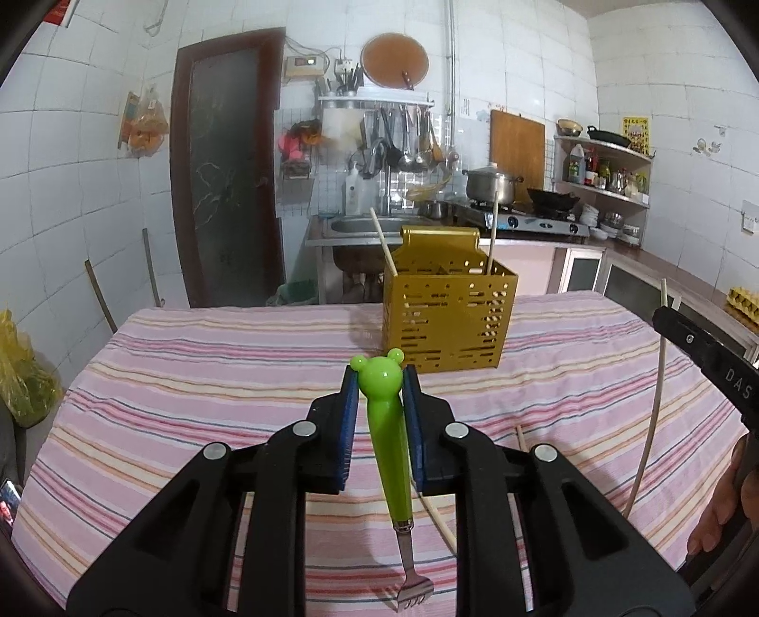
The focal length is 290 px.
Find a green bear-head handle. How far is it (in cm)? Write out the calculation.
Pixel: (380, 376)
Edge pixels: (358, 380), (402, 372)
Span in the image = sqrt((402 - 358)^2 + (380 - 372)^2) = 45 px
Physical span: about 1.7 cm
Depth = focal length * physical span / span in the image = 290 * 1.7 / 45 = 11.0 cm
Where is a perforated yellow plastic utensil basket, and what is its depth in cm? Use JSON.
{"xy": [446, 311], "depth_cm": 32.7}
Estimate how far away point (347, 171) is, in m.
1.42
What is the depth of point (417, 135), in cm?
135.1
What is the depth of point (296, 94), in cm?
119.3
